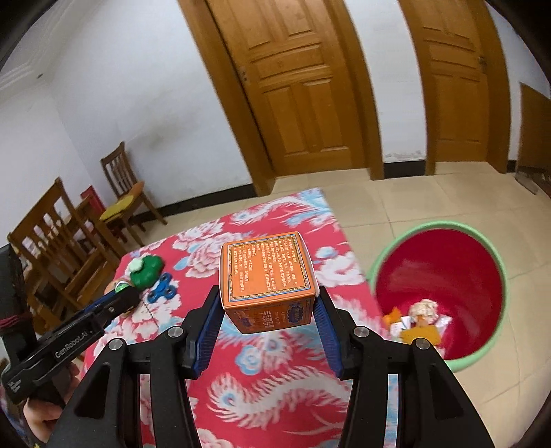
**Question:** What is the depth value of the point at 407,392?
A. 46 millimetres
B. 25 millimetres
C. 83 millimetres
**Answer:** A. 46 millimetres

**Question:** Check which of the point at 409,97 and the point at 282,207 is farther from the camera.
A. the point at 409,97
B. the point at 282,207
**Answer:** A. the point at 409,97

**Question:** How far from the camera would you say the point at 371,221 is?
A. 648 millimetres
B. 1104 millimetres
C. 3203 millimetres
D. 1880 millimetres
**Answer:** B. 1104 millimetres

